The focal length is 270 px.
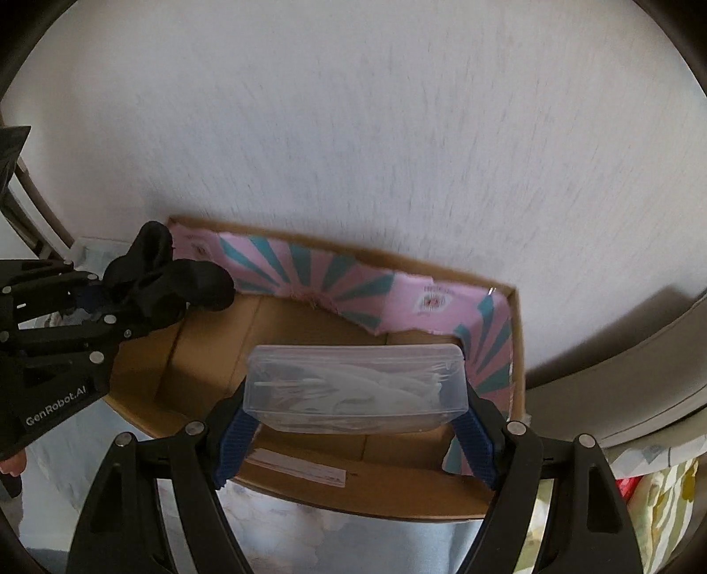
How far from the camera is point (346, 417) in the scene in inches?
3.04

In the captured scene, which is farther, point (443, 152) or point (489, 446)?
point (443, 152)

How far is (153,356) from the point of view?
0.208 meters

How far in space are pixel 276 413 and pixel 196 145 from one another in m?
0.180

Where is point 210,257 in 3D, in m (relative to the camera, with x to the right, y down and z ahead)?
(-0.136, -0.032, 0.233)

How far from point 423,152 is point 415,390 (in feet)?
0.395

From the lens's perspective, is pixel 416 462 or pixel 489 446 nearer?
pixel 489 446

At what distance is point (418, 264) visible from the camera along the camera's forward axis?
207 millimetres

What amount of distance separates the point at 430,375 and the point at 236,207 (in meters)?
0.191

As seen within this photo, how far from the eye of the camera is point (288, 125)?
132 millimetres

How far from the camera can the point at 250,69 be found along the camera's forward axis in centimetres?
10.1

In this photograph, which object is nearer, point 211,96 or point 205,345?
point 211,96

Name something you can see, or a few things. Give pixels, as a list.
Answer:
- open cardboard box (515,353)
- clear plastic case (354,389)

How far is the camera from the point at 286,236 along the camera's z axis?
21.2cm

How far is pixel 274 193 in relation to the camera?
180 mm

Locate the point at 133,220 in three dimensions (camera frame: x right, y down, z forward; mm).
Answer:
(-261, -84, 237)

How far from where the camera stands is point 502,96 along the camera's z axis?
9.1 cm

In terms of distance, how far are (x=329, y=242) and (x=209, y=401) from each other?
18.3 centimetres
